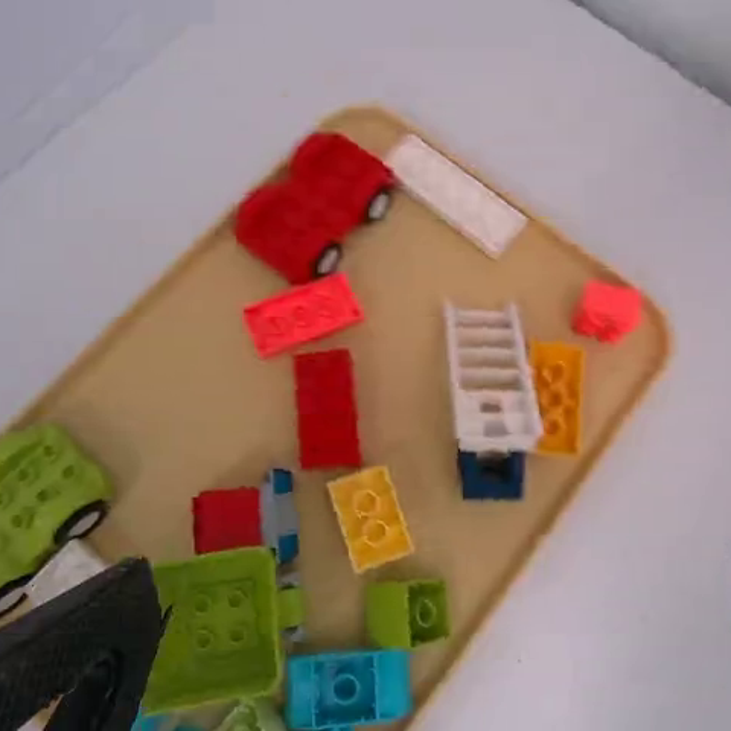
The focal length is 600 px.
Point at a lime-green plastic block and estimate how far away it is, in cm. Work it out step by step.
Location: (405, 609)
Edges: (367, 616), (447, 612)
Apparent span = √((447 - 367)² + (616 - 612)²) = 80 px
Actual span ≈ 4.1 cm
Distance from the camera = focal length · actual span / apparent span = 600 · 4.1 / 80 = 30.8 cm
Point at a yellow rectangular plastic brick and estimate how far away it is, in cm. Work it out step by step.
Location: (364, 495)
Edges: (356, 474), (385, 562)
Apparent span = √((385 - 356)² + (562 - 474)²) = 93 px
Actual span ≈ 4.7 cm
Distance from the camera = focal length · actual span / apparent span = 600 · 4.7 / 93 = 30.3 cm
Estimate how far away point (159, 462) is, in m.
0.329
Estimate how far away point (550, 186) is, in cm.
40.2
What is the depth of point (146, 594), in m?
0.091
